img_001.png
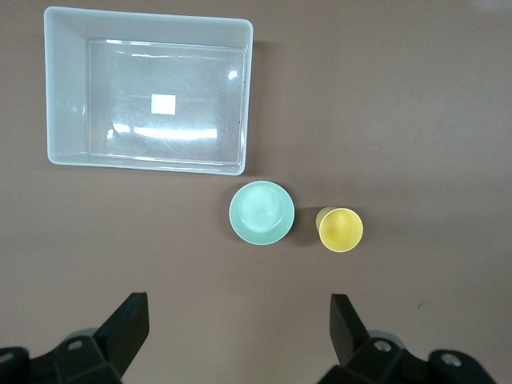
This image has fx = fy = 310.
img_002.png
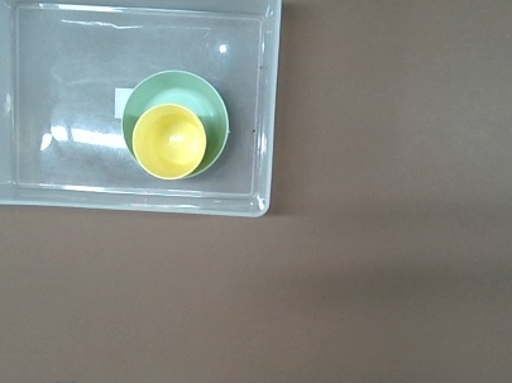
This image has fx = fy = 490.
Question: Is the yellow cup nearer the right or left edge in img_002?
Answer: left

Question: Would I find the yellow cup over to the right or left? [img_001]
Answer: right

